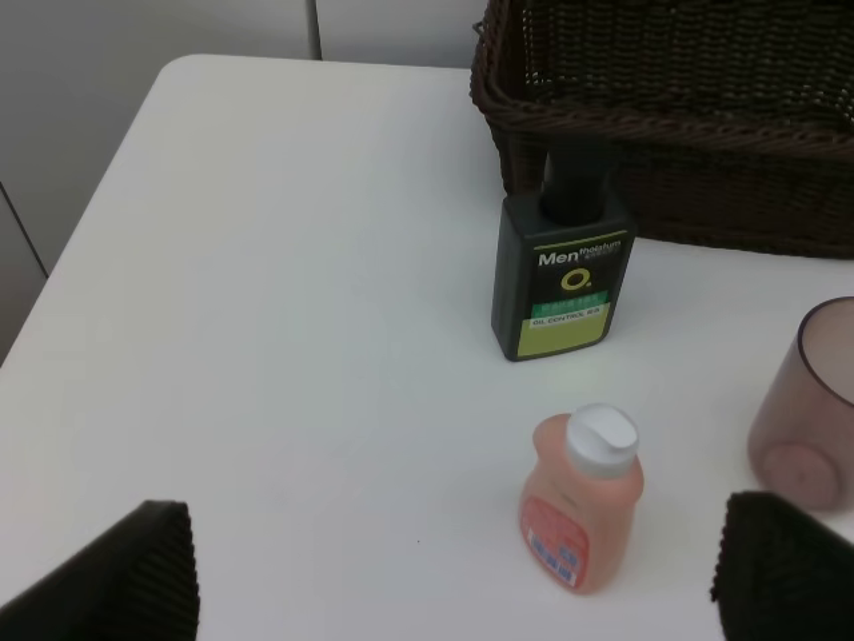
What lateral offset do the fingertips have to make up to be aligned with the pink white-capped bottle located at (581, 506)? Tell me briefly.
Approximately 6.7 cm to the right.

In image terms, is the cup located at (806, 415) left of the end effector? (yes/no)
no

Is the dark green bottle located at (561, 281) sitting left or right of the fingertips? Tell me briefly.
Right for the dark green bottle located at (561, 281).

What depth does the camera see the dark green bottle located at (561, 281) at? Tell me briefly.
Looks like 47.8 cm.

Determine the axial distance between the fingertips and the cup located at (806, 415). Tell me briefly.
Around 25.5 cm to go.

How far in front of the end effector tip, along its axis, is the pink white-capped bottle located at (581, 506)? Tell me briefly.
21.5 cm more.

